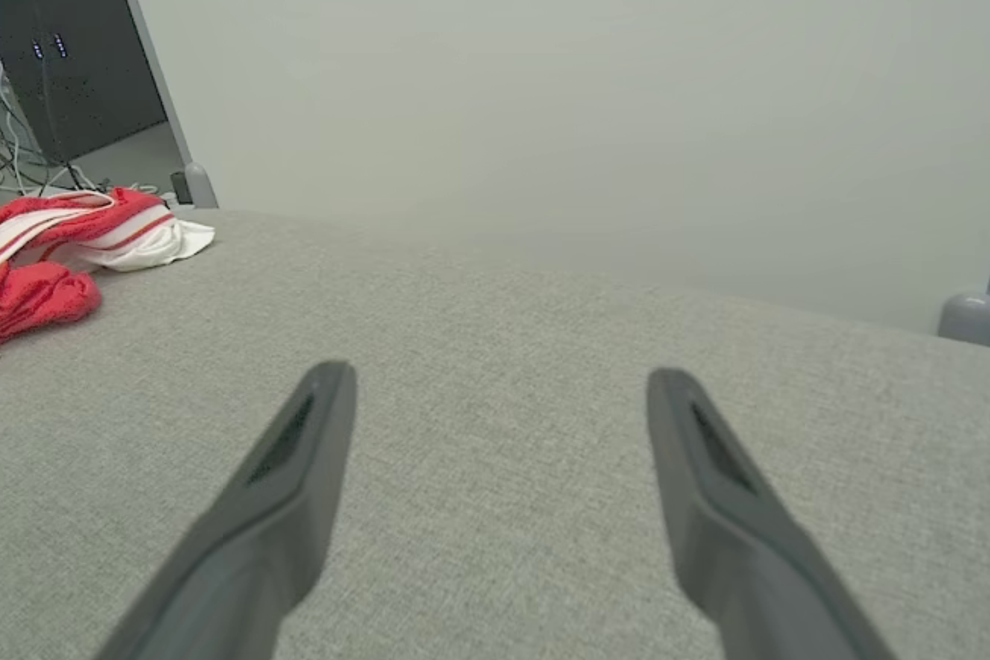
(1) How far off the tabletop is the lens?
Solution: The lens's height over the tabletop is 0.179 meters.
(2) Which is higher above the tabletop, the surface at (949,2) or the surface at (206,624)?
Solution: The one that's higher is the surface at (206,624).
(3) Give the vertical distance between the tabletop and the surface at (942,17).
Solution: Relative to the tabletop, the height of the surface at (942,17) is 0.083 meters.
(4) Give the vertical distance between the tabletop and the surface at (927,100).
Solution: Relative to the tabletop, the height of the surface at (927,100) is 0.029 meters.
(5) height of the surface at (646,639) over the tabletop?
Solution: Measured up from the tabletop, the surface at (646,639) is at 0.000 meters.
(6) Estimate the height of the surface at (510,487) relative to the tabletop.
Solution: The surface at (510,487) is 0.000 meters above the tabletop.
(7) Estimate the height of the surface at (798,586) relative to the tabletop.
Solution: Measured up from the tabletop, the surface at (798,586) is at 0.119 meters.
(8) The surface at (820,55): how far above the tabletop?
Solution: Relative to the tabletop, the height of the surface at (820,55) is 0.057 meters.
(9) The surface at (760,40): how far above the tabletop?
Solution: Relative to the tabletop, the height of the surface at (760,40) is 0.067 meters.
